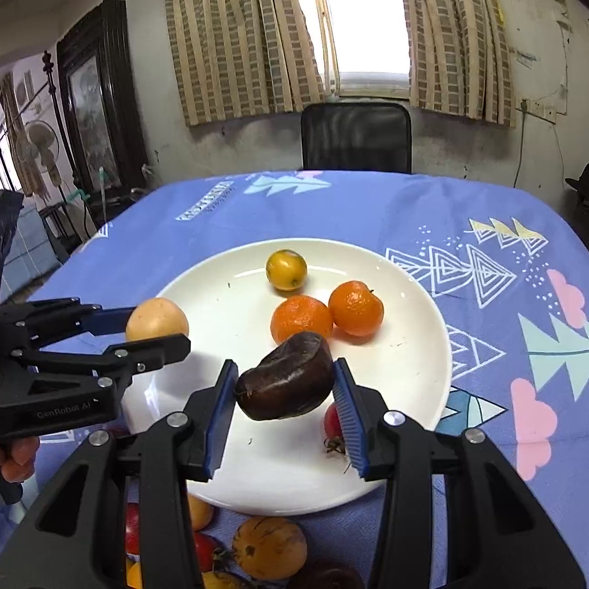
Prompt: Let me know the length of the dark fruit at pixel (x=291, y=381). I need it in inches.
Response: 1.7 inches

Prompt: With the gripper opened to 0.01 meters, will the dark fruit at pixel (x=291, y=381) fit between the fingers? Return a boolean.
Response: False

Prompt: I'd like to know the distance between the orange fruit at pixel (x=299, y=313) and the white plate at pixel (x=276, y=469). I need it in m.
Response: 0.108 meters

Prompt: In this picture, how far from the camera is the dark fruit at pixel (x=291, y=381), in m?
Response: 0.104 meters

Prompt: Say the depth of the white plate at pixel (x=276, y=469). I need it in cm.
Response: 15.1 centimeters

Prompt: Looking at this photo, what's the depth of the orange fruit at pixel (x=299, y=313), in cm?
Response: 19.9 centimeters

